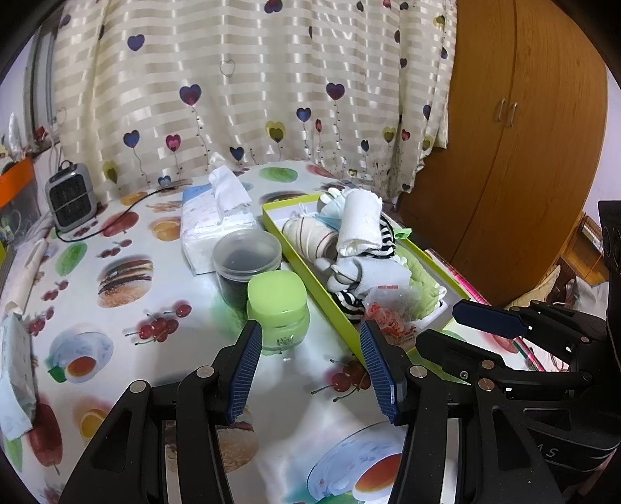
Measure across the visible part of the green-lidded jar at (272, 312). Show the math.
Actual size ≈ 4.9 cm
Opposite edges: (247, 316), (308, 308)
Size in the image = √((308 − 247)² + (316 − 308)²) = 62 px
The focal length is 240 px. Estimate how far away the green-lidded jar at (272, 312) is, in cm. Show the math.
Depth = focal length × actual size ÷ size in the image = 240 × 4.9 ÷ 62 = 19.0 cm
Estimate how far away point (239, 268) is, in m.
0.209
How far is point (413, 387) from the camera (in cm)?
7.0
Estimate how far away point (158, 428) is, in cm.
5.5
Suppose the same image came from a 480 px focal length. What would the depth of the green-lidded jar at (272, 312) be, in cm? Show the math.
Depth = focal length × actual size ÷ size in the image = 480 × 4.9 ÷ 62 = 37.9 cm
